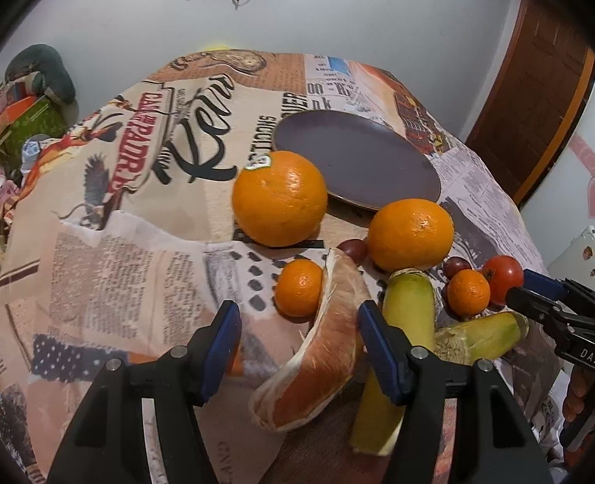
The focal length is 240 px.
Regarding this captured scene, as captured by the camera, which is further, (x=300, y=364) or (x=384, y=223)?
(x=384, y=223)

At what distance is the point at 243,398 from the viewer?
3.79 inches

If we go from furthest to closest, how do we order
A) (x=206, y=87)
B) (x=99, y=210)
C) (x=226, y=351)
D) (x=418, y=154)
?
1. (x=206, y=87)
2. (x=418, y=154)
3. (x=99, y=210)
4. (x=226, y=351)

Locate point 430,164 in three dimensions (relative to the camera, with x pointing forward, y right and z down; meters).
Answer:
(0.257, 0.167, -0.098)

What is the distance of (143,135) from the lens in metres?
0.222

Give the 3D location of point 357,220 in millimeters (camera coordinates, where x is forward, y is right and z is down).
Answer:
(201, 51, -18)

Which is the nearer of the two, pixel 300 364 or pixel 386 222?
pixel 300 364

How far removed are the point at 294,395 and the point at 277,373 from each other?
0.012m

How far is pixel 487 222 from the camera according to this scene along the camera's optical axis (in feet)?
0.786

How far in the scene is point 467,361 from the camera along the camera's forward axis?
9.2 centimetres

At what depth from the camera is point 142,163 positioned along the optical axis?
0.665ft

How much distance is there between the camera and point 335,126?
0.283m

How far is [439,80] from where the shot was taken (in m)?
1.258

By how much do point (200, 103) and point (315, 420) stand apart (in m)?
0.346

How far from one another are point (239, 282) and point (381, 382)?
0.107 m

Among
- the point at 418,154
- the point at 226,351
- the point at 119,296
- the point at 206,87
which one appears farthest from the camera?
the point at 206,87

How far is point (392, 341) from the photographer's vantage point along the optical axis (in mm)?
77

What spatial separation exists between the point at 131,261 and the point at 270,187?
0.346 feet

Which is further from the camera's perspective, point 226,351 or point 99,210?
point 99,210

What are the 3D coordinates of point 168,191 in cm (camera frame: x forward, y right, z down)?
(18.3, -11.2, -4.4)

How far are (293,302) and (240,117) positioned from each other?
26.7 cm

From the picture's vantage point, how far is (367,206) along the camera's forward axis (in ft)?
0.604

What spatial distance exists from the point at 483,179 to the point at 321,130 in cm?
29.3
